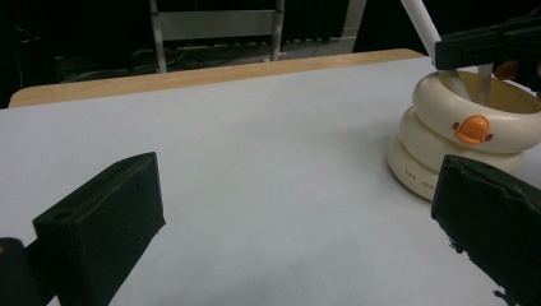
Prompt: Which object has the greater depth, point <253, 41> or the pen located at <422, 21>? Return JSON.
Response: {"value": "point <253, 41>"}

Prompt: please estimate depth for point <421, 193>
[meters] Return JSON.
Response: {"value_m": 0.254}

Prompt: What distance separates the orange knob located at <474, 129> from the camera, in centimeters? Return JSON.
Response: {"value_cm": 20.3}

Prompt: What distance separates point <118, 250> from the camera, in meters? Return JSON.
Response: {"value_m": 0.064}

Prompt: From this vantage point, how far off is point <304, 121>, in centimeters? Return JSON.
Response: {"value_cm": 34.6}

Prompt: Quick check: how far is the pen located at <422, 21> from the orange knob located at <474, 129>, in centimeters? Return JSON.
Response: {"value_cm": 10.0}

